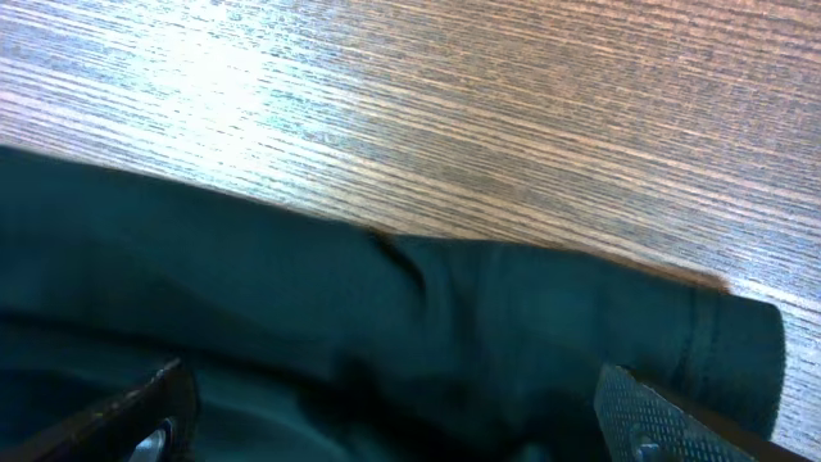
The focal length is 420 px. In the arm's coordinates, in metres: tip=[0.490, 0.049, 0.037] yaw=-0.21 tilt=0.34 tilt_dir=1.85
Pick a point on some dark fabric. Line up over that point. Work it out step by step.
Dark fabric: pixel (380, 347)
Going straight down, the gripper lands at: (428, 319)
Gap right in the picture ≈ -0.016 m
Gap up in the picture ≈ -0.012 m
Picture right, in the arm's axes = (cos(yaw), sin(yaw)) = (cos(-0.21), sin(-0.21)) = (0.978, -0.208)
Picture up, in the arm's axes = (-sin(yaw), cos(yaw)) = (0.208, 0.978)
Move = gap right × picture right + gap up × picture up = -0.016 × (0.978, -0.208) + (-0.012) × (0.208, 0.978) = (-0.018, -0.008) m
New position = tip + move = (0.490, 0.049) + (-0.018, -0.008) = (0.472, 0.041) m
Length of the move = √((-0.018)² + (-0.008)²) = 0.01970 m
Lined up before the move (within 0.02 m)? 0.01970 < 0.02, so yes
